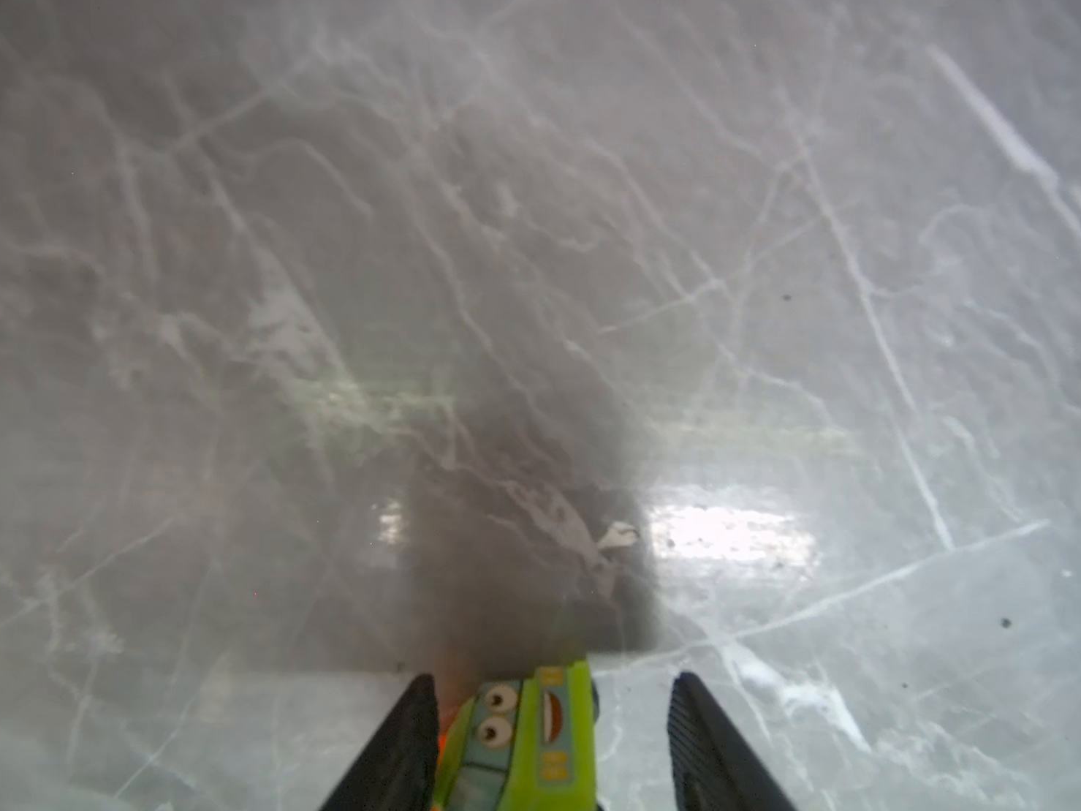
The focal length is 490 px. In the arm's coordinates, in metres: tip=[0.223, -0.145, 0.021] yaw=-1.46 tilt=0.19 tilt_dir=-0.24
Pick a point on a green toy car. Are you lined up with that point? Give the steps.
Green toy car: at (525, 758)
Where the gripper would land: (552, 707)
Gap right in the image ≈ -0.004 m
Gap up in the image ≈ -0.003 m
Image right, in the arm's axes = (cos(yaw), sin(yaw)) = (cos(-1.46), sin(-1.46)) = (0.111, -0.994)
Image up, in the arm's axes = (-sin(yaw), cos(yaw)) = (0.994, 0.111)
Move = gap right · image right + gap up · image up = -0.004 · (0.111, -0.994) + (-0.003) · (0.994, 0.111) = (-0.003, 0.004) m
Goal = tip + move = (0.223, -0.145) + (-0.003, 0.004) = (0.220, -0.141) m
Distance to move = √((-0.003)² + 0.004²) = 0.005 m
Lined up (within 0.02 m)? 0.005 < 0.02, so yes
